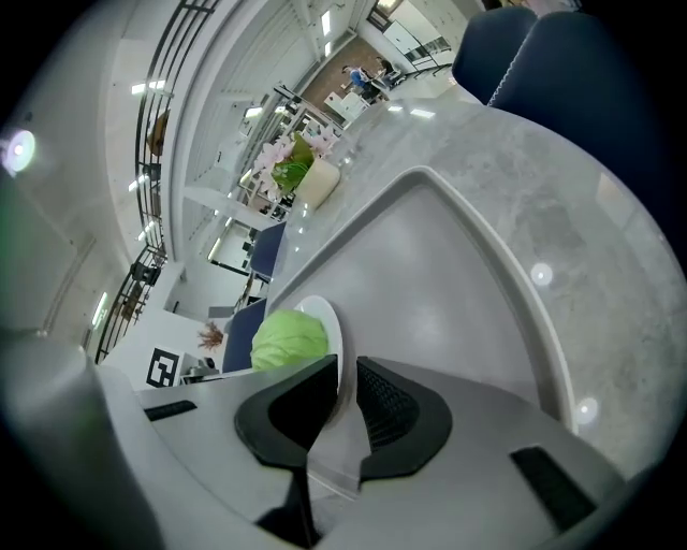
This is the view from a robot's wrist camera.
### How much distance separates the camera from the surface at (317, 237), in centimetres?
It's 35.0 centimetres away.

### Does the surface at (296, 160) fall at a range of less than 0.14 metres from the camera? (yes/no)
No.

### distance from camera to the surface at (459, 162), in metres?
Its depth is about 0.127 metres.

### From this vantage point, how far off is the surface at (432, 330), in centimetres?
Somewhere near 10.5 centimetres.

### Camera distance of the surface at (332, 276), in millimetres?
Approximately 227 millimetres.

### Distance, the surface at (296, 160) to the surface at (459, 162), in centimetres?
roughly 34.1 centimetres

